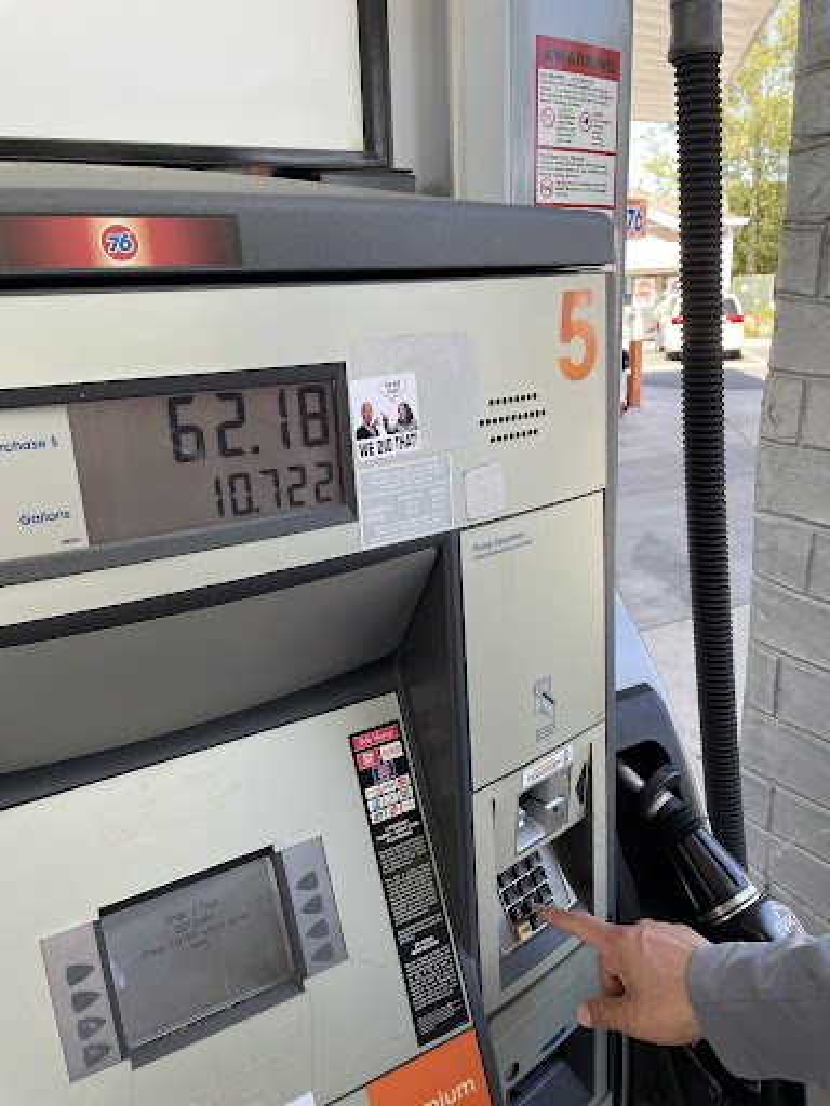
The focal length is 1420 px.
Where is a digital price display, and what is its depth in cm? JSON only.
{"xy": [206, 459], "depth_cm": 98.4}
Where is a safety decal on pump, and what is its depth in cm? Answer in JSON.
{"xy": [411, 882], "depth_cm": 116.4}
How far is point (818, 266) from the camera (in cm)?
173.7
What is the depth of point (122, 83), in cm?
112.4
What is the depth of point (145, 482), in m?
0.968
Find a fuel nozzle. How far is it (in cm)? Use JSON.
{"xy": [705, 865], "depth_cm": 135.9}
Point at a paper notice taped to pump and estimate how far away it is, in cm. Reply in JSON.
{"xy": [576, 124], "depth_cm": 129.6}
